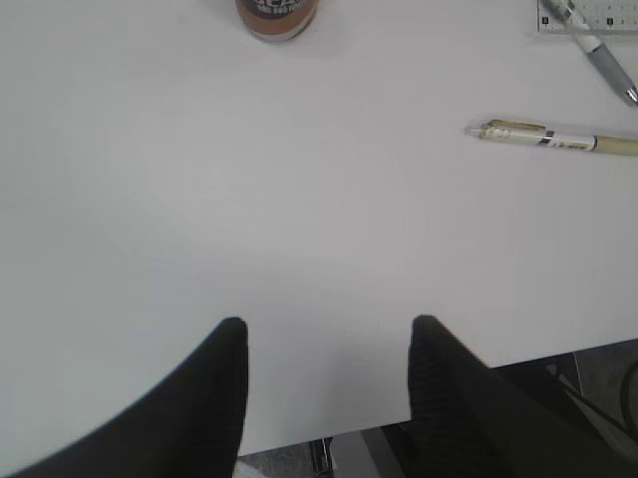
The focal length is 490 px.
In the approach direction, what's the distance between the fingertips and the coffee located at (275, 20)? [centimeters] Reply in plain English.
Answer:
It's 24.1cm.
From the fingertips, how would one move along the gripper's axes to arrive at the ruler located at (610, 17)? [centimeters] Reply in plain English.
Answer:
About 21.5cm right, 8.4cm up and 30.4cm forward.
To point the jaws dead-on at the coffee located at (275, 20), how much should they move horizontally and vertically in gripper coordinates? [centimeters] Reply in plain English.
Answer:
The gripper should go 3.2cm left and 8.1cm up.
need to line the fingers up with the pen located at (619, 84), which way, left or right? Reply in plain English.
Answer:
My answer: right.
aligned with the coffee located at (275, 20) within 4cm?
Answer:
Nope.
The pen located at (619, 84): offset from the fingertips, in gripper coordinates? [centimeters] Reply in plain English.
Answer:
Go 22.0cm right, 3.7cm up and 28.4cm forward.
